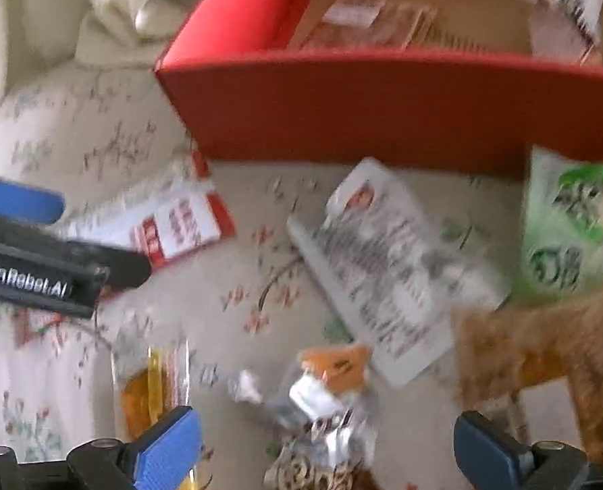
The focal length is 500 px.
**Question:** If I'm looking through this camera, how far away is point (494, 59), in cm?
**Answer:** 16.7 cm

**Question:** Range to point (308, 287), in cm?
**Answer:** 22.2 cm

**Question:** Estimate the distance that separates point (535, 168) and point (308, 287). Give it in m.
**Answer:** 0.109 m

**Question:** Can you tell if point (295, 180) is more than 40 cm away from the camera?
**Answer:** no

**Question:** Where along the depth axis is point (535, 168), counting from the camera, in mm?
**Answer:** 186 mm

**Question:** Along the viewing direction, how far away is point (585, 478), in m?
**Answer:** 0.072 m

